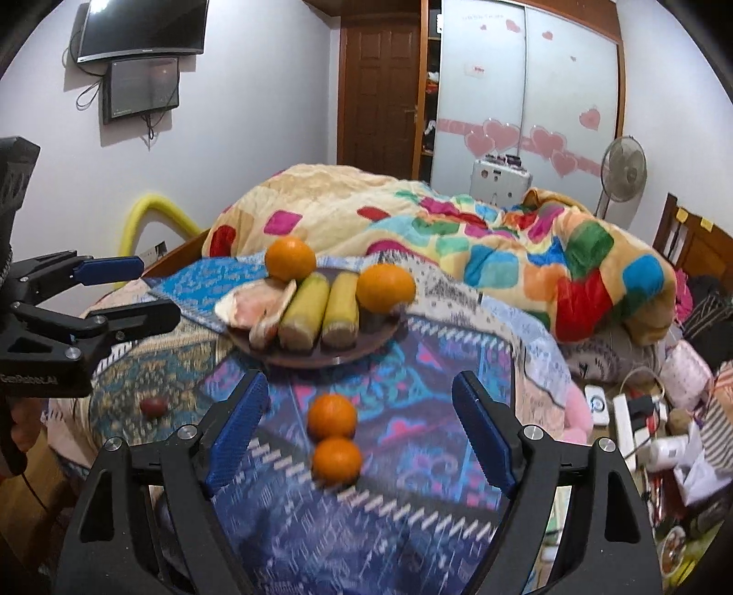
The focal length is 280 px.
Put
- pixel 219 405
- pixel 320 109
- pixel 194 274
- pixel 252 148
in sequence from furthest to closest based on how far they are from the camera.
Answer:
1. pixel 320 109
2. pixel 252 148
3. pixel 194 274
4. pixel 219 405

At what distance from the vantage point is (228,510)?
0.136 metres

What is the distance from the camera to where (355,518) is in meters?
0.145

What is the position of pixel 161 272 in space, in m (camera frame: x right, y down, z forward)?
(-0.531, -0.085, 0.631)

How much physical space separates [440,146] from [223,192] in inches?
58.69

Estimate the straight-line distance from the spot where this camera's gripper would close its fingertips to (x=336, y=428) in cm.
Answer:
7.6

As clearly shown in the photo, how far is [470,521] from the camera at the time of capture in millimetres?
138

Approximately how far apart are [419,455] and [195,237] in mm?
838

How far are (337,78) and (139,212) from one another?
225.6 centimetres

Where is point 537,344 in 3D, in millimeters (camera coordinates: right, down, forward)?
(326, 74, 440)

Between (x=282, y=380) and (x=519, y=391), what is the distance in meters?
0.231

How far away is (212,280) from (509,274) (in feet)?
1.781

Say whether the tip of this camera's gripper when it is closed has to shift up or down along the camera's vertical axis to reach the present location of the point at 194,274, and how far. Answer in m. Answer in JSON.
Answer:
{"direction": "up", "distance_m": 0.085}

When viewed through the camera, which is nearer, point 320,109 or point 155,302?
point 155,302

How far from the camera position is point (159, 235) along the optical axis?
1.141m

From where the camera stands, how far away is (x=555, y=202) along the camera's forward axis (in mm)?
739

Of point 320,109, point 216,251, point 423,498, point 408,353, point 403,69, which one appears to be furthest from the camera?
point 320,109

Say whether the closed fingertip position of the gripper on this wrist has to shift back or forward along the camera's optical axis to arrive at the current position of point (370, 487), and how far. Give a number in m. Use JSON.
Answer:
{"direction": "forward", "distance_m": 0.036}

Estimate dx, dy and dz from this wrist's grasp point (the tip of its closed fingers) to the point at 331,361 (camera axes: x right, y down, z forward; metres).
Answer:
(-0.023, 0.012, 0.106)

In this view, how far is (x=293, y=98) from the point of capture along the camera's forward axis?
177.5 cm

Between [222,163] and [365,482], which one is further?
[222,163]

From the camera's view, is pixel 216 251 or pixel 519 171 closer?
pixel 216 251

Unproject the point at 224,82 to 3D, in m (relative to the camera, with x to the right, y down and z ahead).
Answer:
(-0.777, -1.282, 1.126)

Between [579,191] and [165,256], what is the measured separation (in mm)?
2345

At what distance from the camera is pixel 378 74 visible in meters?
1.990

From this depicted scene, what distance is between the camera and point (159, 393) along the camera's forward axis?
212 millimetres

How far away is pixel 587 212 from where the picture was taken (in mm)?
738
